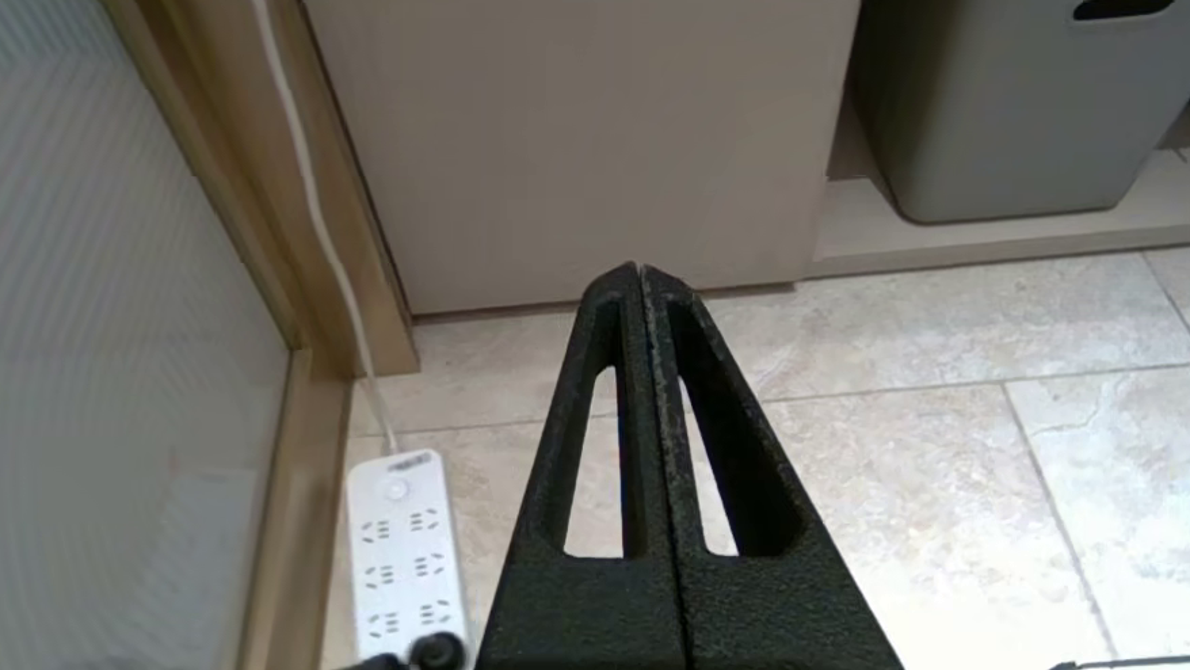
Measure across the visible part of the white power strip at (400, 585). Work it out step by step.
True size: about 9.1 cm
Edges: (353, 593), (460, 575)
Size in pixels = sqrt((460 - 353)^2 + (593 - 575)^2) = 109 px
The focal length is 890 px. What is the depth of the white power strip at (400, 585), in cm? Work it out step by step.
Distance from the camera = focal length * true size / size in pixels = 890 * 9.1 / 109 = 74.3 cm
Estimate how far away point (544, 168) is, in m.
0.78
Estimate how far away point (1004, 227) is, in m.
0.93
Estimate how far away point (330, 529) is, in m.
0.79
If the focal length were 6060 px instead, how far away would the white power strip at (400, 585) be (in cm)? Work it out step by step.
Distance from the camera = focal length * true size / size in pixels = 6060 * 9.1 / 109 = 505.9 cm
